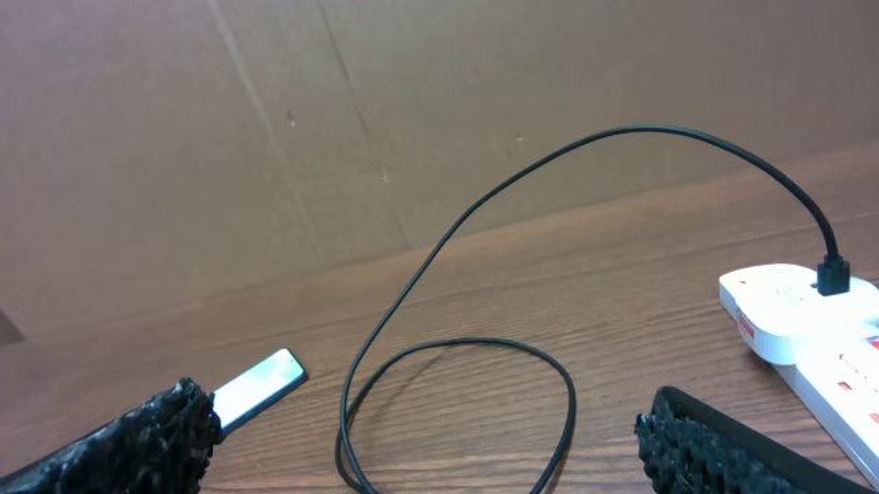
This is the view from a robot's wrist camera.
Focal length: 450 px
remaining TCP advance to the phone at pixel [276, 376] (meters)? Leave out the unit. 0.287
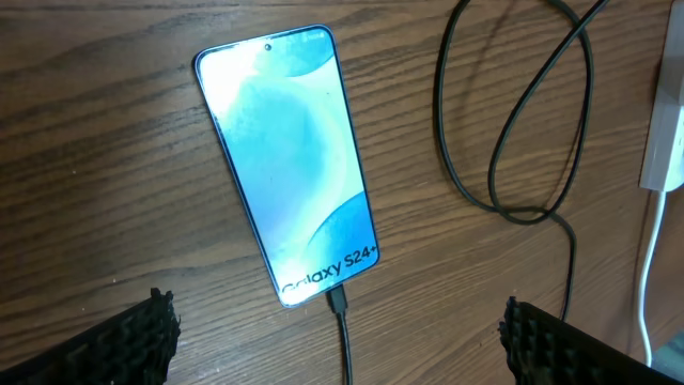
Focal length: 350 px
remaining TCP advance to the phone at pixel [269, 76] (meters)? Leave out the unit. 0.118
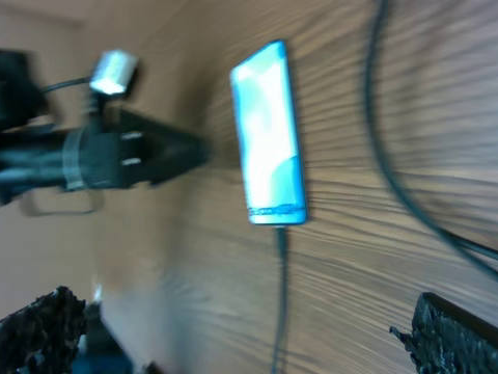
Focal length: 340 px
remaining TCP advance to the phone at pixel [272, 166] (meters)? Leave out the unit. 0.209
